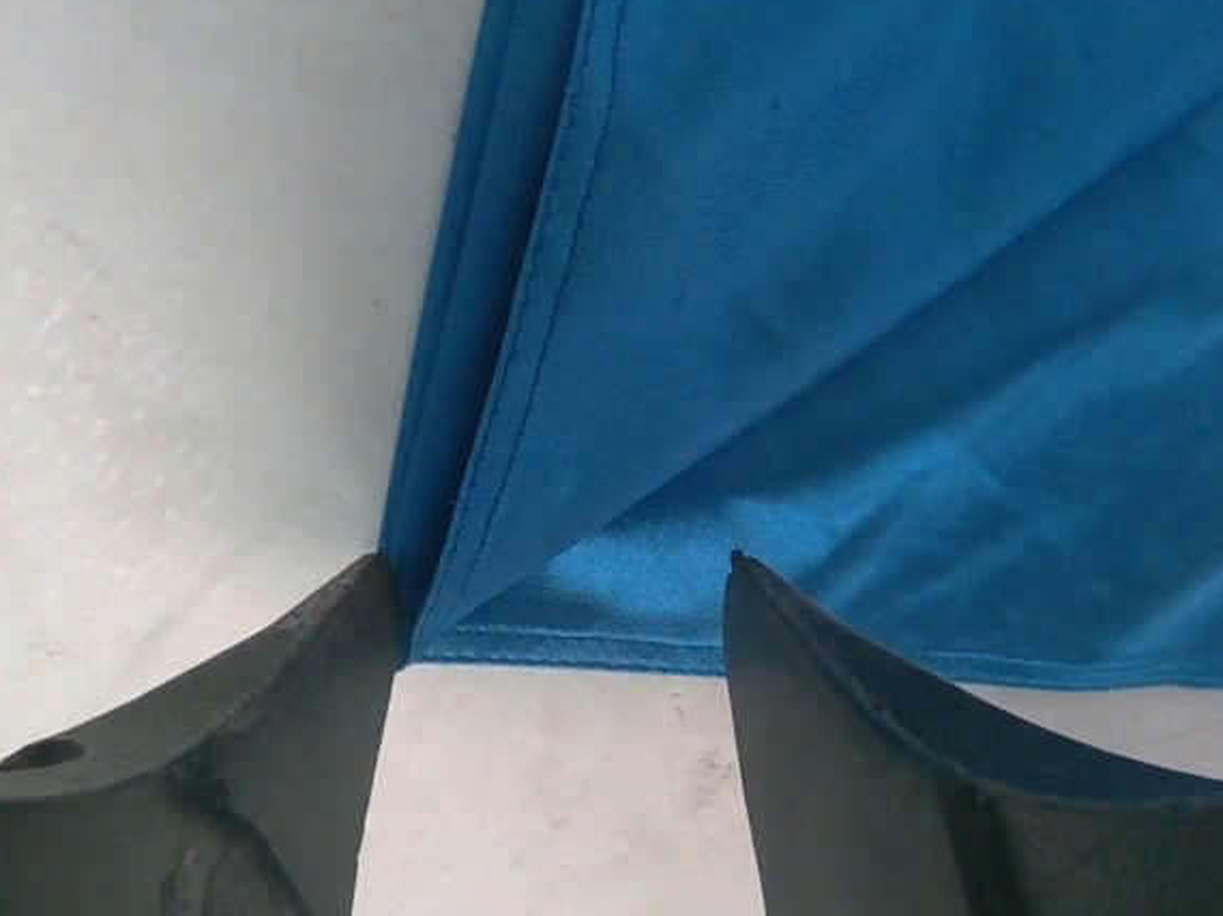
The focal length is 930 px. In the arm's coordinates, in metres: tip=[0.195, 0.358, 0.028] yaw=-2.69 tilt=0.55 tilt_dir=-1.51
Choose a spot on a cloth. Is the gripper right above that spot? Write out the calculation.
Cloth: at (949, 286)
Going straight down, the gripper lands at: (544, 546)
Offset right in the image ≈ 0.075 m
Offset up in the image ≈ 0.040 m
Image right, in the arm's axes = (cos(yaw), sin(yaw)) = (cos(-2.69), sin(-2.69)) = (-0.900, -0.436)
Image up, in the arm's axes = (-sin(yaw), cos(yaw)) = (0.436, -0.900)
Move = offset right * image right + offset up * image up = 0.075 * (-0.900, -0.436) + 0.040 * (0.436, -0.900) = (-0.050, -0.069) m
New position = tip + move = (0.195, 0.358) + (-0.050, -0.069) = (0.145, 0.289) m
Distance to move = sqrt((-0.050)^2 + (-0.069)^2) = 0.085 m
Lined up (within 0.02 m)? 0.085 >= 0.02, so no
